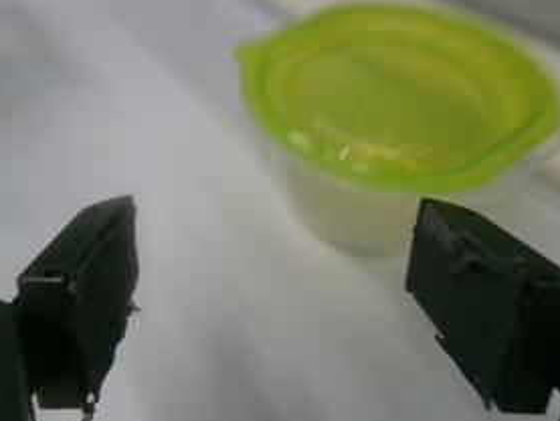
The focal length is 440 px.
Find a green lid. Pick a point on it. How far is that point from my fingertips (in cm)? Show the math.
Where the fingertips would meet: pixel (264, 242), depth ≈ 11.2 cm
Green lid: pixel (389, 90), depth ≈ 16.1 cm
Ahead = object depth - fingertip depth = 16.1 - 11.2 = 4.9 cm
Right of the fingertips ≈ 5.0 cm
Down from the fingertips ≈ -5.2 cm
Total distance = √(ahead² + right² + down²) = √(4.9² + 5.0² + (-5.2)²) = 8.7 cm
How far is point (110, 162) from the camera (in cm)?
23.1
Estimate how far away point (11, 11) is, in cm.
34.9
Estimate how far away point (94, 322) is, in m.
0.072
